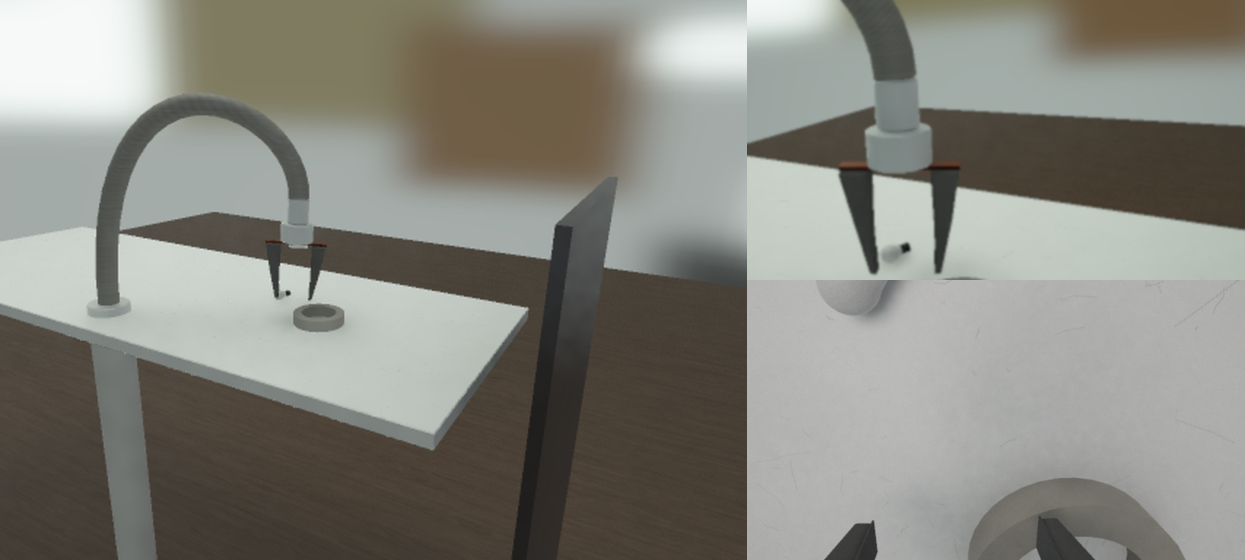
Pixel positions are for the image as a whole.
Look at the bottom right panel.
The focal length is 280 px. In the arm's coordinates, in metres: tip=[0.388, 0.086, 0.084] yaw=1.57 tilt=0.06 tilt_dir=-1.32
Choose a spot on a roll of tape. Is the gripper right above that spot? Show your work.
Roll of tape: at (1082, 519)
Spot straight below the gripper: (960, 484)
Error right in the image ≈ 0.057 m
Error up in the image ≈ -0.003 m
Image right, in the arm's axes = (cos(yaw), sin(yaw)) = (cos(1.57), sin(1.57)) = (0.001, 1.000)
Image up, in the arm's axes = (-sin(yaw), cos(yaw)) = (-1.000, 0.001)
Move = error right · image right + error up · image up = 0.057 · (0.001, 1.000) + (-0.003) · (-1.000, 0.001) = (0.003, 0.057) m
New position = tip + move = (0.388, 0.086) + (0.003, 0.057) = (0.391, 0.143) m
Length of the move = √(0.003² + 0.057²) = 0.057 m
Lined up (within 0.02 m)? 0.057 ≥ 0.02, so no
